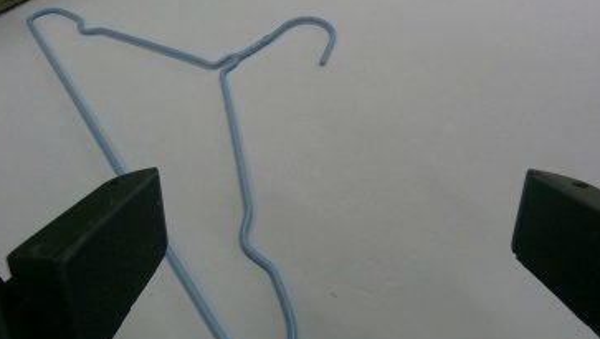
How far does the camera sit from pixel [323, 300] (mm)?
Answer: 187
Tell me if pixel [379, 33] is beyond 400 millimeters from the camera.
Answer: No
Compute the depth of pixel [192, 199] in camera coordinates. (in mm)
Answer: 226
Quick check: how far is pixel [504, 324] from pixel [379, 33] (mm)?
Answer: 226
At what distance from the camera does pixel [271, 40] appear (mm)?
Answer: 300
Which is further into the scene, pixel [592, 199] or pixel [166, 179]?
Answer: pixel [166, 179]
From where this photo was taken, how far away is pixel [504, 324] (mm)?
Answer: 173
